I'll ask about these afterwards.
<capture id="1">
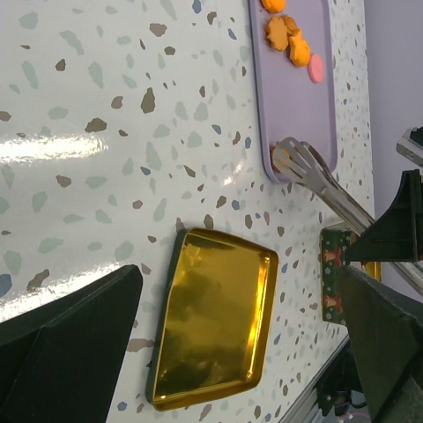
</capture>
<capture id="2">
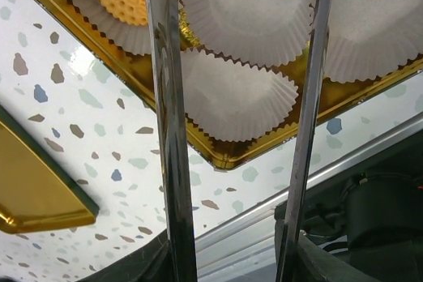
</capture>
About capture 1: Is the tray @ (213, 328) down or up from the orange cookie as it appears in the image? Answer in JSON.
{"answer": "down"}

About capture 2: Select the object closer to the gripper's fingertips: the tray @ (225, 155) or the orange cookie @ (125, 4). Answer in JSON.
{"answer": "tray"}

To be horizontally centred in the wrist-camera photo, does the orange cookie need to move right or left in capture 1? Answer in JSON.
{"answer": "left"}

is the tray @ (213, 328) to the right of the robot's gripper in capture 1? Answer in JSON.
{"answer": false}

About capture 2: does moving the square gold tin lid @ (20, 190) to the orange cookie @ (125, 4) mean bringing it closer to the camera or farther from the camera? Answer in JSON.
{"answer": "closer"}

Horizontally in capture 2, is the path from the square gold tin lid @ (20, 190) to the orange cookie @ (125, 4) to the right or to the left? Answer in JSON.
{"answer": "right"}

